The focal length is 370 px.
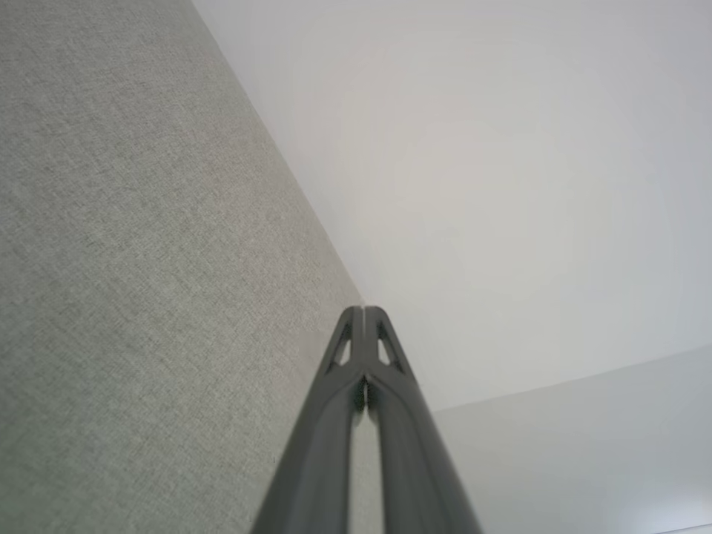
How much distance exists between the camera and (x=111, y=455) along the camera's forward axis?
0.510 ft

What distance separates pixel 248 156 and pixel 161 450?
0.827 ft

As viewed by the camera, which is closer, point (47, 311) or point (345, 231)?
point (47, 311)

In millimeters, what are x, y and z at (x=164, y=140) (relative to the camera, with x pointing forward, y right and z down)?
(245, -130, -85)

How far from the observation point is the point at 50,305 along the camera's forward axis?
0.15 metres

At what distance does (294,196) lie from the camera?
401 millimetres

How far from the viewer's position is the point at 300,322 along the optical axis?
0.31 metres

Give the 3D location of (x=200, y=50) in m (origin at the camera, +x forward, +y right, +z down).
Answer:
(0.342, -0.149, -0.207)

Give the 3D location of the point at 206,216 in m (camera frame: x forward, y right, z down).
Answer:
(0.255, -0.104, -0.035)

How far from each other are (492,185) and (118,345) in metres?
0.55

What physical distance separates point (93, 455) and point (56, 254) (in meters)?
0.09

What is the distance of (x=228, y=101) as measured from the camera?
34.7 cm

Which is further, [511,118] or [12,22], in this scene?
[511,118]

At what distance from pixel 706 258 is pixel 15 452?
84.1 centimetres

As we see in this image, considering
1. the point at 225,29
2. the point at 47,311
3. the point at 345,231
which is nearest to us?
the point at 47,311

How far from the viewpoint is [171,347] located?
197 mm

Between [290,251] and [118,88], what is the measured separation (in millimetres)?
175

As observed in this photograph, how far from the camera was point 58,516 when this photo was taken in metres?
0.13

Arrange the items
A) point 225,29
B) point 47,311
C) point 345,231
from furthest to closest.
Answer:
1. point 345,231
2. point 225,29
3. point 47,311

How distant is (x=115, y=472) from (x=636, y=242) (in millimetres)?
716

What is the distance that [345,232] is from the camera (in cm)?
66.4

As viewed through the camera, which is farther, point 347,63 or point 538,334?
point 538,334

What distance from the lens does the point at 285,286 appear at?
1.019 feet
